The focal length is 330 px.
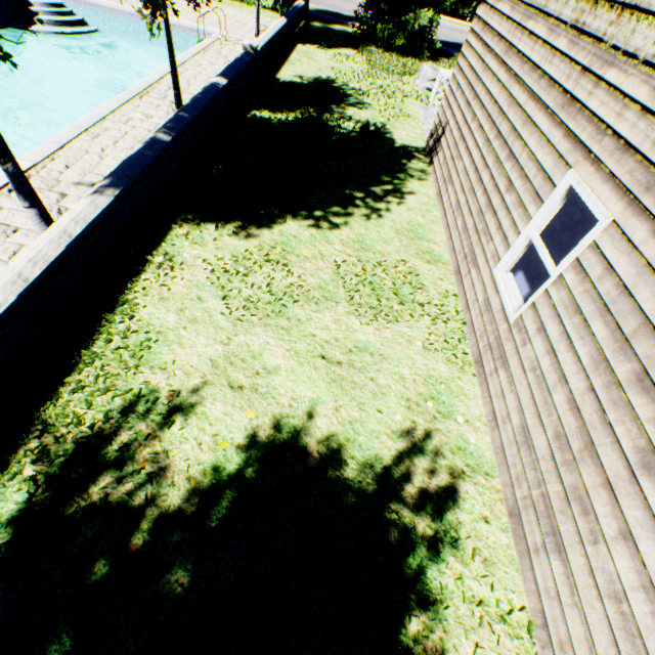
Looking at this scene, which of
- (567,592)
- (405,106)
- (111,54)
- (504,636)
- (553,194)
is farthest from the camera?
(111,54)

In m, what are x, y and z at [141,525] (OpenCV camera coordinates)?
(-1.76, 1.87, 3.10)

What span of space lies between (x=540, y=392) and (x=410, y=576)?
7.69ft

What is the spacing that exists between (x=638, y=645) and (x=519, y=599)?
1.14m

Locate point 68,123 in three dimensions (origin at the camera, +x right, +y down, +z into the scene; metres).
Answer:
(-8.65, -6.81, 10.92)

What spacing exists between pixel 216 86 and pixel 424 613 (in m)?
10.5

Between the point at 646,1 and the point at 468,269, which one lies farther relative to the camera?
the point at 468,269

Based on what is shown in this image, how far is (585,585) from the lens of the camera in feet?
8.91

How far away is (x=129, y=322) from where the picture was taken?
14.5 ft

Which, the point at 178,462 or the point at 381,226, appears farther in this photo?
the point at 381,226

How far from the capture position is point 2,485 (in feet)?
10.2

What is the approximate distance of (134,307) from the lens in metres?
4.54

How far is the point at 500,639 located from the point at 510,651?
0.10 metres

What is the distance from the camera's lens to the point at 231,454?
3.63 metres

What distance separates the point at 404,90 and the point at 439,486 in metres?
15.3

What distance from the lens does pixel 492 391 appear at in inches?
175

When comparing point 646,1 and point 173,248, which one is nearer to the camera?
point 646,1

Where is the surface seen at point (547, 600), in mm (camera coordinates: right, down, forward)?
(2042, 2537, 3047)

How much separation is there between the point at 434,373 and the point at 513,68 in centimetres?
537

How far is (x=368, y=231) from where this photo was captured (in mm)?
6777

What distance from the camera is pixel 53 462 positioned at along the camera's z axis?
328 cm

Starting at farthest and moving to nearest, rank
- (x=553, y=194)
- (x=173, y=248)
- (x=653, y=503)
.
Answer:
(x=173, y=248), (x=553, y=194), (x=653, y=503)

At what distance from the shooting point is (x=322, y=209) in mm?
6984
